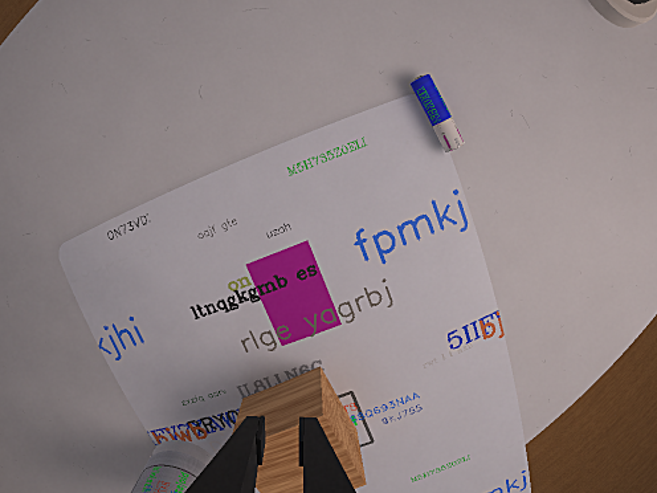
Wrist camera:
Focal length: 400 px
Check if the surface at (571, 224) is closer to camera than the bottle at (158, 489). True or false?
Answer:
False
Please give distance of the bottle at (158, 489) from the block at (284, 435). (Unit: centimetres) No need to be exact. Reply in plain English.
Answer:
The Euclidean distance from the bottle at (158, 489) to the block at (284, 435) measures 11cm.
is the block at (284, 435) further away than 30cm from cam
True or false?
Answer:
False
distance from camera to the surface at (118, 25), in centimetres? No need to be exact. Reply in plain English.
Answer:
The surface at (118, 25) has a depth from the camera of 23cm.
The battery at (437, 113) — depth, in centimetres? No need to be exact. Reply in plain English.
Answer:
The depth of the battery at (437, 113) is 24cm.
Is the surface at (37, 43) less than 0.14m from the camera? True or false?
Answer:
False
